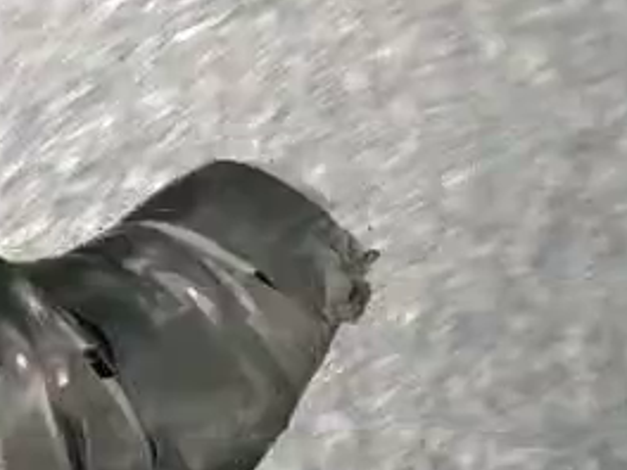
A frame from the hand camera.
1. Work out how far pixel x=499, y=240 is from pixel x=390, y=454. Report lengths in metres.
0.088
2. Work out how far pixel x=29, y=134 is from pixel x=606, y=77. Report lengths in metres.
0.214
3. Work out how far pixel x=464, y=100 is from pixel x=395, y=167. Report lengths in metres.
0.033
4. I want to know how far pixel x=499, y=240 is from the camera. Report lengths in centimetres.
36.3
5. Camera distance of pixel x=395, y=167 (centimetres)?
36.7
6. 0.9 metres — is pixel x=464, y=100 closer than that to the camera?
Yes.
